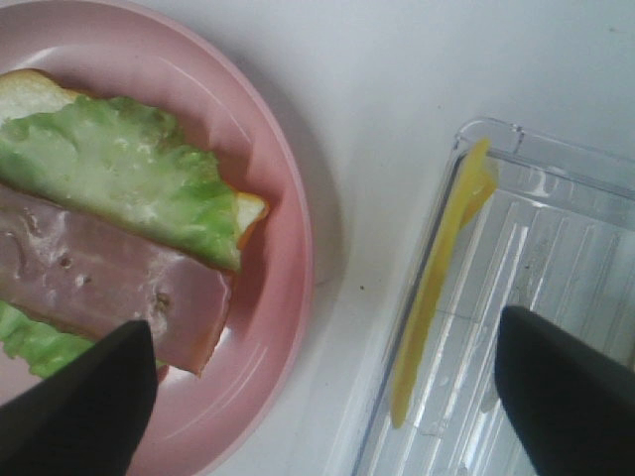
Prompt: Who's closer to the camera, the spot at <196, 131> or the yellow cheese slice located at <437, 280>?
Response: the yellow cheese slice located at <437, 280>

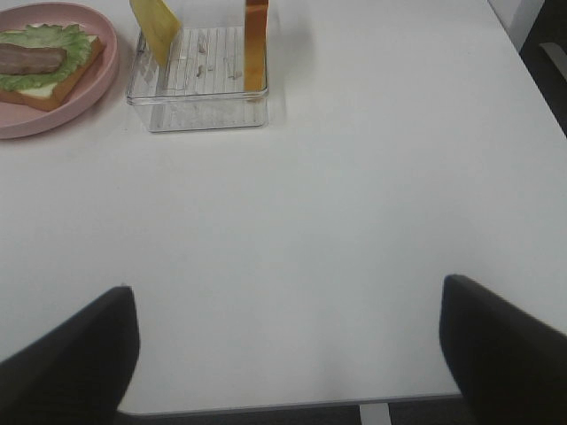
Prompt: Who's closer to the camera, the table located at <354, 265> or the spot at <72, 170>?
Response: the table located at <354, 265>

